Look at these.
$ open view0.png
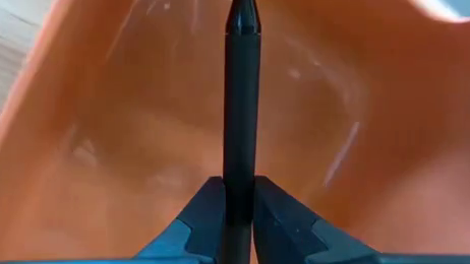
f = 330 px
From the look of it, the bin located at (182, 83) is 13.5 centimetres from the camera.
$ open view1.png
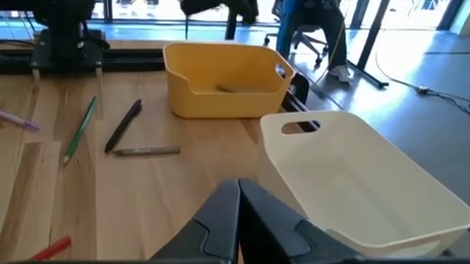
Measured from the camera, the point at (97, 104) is 51.6 centimetres away.
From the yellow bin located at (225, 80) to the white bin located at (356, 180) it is 30.2 centimetres.
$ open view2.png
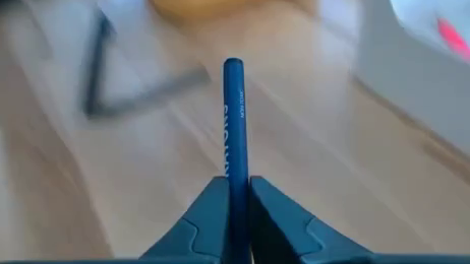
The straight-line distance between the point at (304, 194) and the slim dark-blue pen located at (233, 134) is 8.9 centimetres.
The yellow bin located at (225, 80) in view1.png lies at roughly 62.1 centimetres from the camera.
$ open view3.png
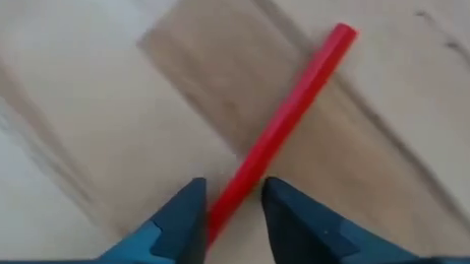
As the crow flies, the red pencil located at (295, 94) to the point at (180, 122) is 3.7 centimetres.
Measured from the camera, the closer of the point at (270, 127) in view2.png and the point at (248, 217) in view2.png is the point at (248, 217) in view2.png.
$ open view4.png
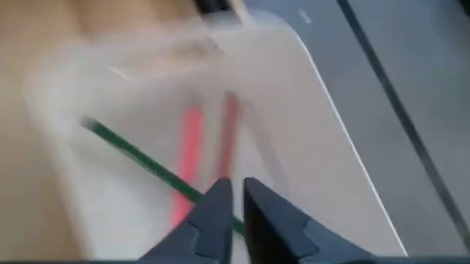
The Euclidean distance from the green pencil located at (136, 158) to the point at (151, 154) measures 1.1 centimetres.
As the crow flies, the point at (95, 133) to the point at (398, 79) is 174.9 centimetres.
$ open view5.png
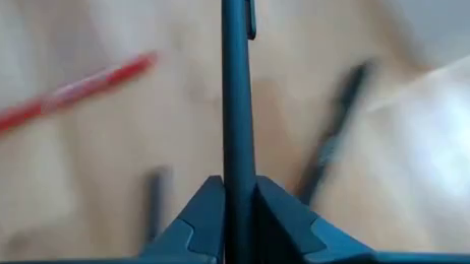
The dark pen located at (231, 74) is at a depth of 10.5 centimetres.
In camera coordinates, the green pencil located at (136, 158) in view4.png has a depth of 20.5 centimetres.
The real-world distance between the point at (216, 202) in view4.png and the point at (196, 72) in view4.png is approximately 16.5 centimetres.
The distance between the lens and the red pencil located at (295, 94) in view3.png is 10.3 centimetres.
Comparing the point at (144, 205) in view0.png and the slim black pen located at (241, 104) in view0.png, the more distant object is the point at (144, 205) in view0.png.
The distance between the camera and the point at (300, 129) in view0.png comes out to 15.8 centimetres.
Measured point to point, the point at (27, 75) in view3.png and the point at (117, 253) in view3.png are 7.2 centimetres apart.
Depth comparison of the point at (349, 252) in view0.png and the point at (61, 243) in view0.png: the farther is the point at (61, 243) in view0.png.
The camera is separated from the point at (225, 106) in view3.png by 10.5 centimetres.
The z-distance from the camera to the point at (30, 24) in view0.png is 11.3 centimetres.
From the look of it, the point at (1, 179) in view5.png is 14.2 centimetres from the camera.
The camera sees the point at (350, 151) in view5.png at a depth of 20.6 centimetres.
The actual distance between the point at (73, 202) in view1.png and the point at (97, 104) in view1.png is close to 21.7 centimetres.
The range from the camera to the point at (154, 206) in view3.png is 10.8 centimetres.
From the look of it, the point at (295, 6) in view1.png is 293.0 centimetres from the camera.
